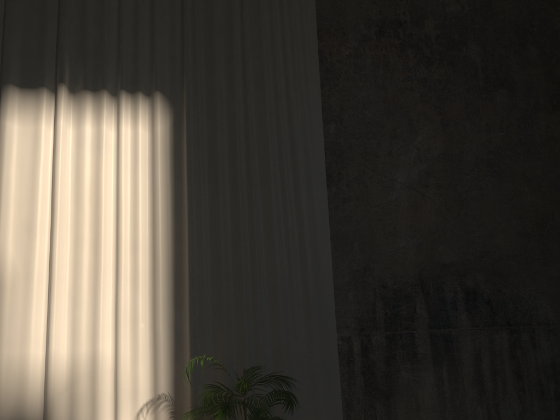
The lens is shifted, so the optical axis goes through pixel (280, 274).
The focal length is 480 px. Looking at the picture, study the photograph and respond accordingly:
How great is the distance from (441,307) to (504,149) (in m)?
2.30

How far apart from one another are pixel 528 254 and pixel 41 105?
6.01 m

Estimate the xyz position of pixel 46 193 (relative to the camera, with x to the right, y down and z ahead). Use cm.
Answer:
(-251, -87, 515)

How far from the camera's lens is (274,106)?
5.72 m

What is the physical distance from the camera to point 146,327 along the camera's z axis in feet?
16.6

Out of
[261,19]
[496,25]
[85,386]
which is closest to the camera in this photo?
[85,386]

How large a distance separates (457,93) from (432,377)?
3.68 metres

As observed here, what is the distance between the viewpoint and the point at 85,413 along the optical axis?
15.8 feet

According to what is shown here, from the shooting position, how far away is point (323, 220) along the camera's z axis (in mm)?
5562

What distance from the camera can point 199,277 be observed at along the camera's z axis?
206 inches

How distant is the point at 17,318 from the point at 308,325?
301 centimetres

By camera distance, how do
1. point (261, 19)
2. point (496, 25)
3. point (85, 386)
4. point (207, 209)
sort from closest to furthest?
point (85, 386)
point (207, 209)
point (261, 19)
point (496, 25)

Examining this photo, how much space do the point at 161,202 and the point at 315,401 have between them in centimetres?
274

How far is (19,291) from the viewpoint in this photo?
4.92 metres

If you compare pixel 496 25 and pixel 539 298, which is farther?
pixel 496 25

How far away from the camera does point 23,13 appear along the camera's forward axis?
5437 mm

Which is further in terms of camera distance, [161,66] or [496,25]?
[496,25]

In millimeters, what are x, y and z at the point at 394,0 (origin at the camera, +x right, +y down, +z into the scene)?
(1519, -3659, 6400)

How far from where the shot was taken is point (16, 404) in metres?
4.71

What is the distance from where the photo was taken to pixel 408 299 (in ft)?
18.7

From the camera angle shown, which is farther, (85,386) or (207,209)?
(207,209)

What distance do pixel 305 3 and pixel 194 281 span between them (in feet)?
12.4

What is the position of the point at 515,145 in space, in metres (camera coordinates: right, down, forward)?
(3.09, -1.69, 6.29)
